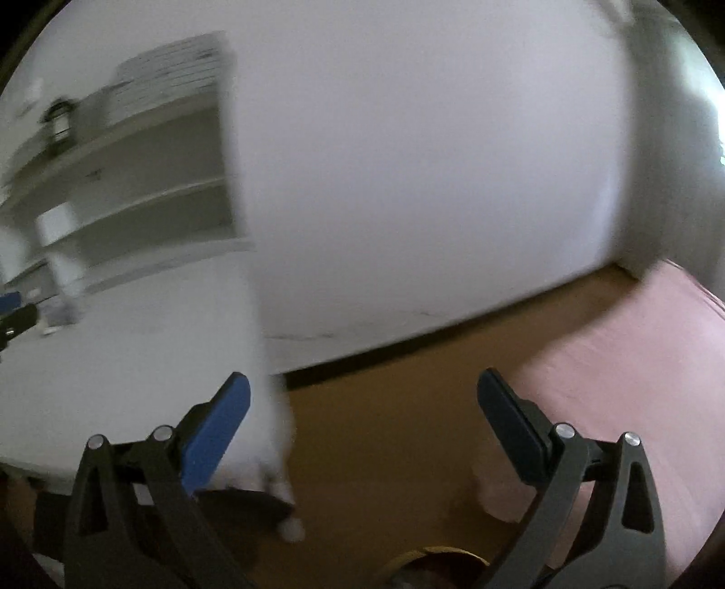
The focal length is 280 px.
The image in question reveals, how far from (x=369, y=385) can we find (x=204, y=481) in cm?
95.3

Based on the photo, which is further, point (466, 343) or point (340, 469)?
point (466, 343)

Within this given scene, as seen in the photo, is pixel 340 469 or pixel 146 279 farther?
pixel 340 469

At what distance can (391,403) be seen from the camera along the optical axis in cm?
91.1

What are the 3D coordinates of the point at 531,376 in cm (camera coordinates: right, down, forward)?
(32.7, 14.5, 46.3)

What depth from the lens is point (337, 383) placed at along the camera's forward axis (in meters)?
0.985

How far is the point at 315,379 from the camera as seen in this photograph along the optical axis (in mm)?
1002

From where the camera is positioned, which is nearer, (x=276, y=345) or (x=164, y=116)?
(x=164, y=116)

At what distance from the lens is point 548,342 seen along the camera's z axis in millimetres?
1106

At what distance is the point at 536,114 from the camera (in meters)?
0.705

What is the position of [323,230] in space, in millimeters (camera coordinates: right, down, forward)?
(-103, -182, 696)

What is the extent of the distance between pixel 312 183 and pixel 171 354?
0.508m

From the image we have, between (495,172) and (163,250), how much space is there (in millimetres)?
973

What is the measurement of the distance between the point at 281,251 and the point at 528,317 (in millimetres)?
1230

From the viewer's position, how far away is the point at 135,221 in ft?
1.522

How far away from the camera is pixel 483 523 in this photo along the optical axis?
0.521 m

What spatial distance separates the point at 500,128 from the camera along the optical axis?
699 millimetres

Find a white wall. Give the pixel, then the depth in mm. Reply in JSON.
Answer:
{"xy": [431, 181], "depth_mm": 731}

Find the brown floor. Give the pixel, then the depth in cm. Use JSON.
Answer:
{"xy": [385, 431], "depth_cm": 81.8}
